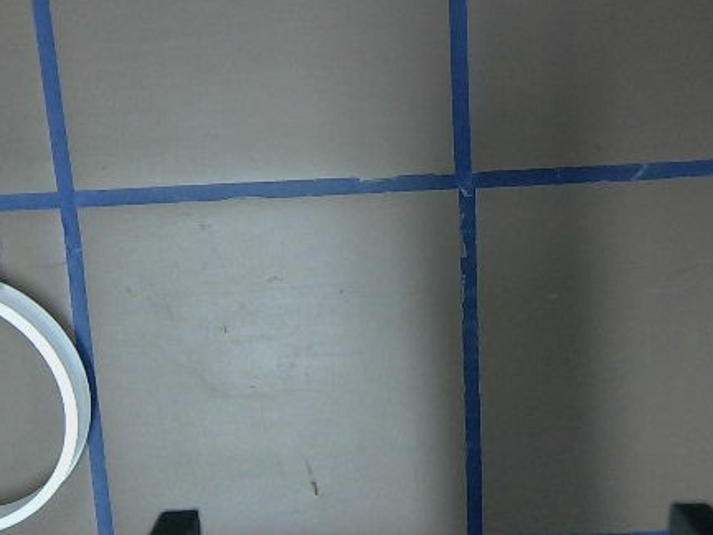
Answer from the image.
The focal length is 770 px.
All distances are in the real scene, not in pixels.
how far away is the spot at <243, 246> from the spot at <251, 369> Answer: Around 0.078 metres.
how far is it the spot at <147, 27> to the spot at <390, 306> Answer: It comes to 0.218 metres.
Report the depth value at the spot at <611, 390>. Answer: About 0.480 metres.
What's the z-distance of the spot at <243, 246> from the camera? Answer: It's roughly 0.467 metres from the lens.
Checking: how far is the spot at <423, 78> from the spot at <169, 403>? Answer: Around 0.256 metres.
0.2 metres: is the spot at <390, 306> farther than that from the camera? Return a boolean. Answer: true
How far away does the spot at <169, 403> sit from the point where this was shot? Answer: 0.490 metres.
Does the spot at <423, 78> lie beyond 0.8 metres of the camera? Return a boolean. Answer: false
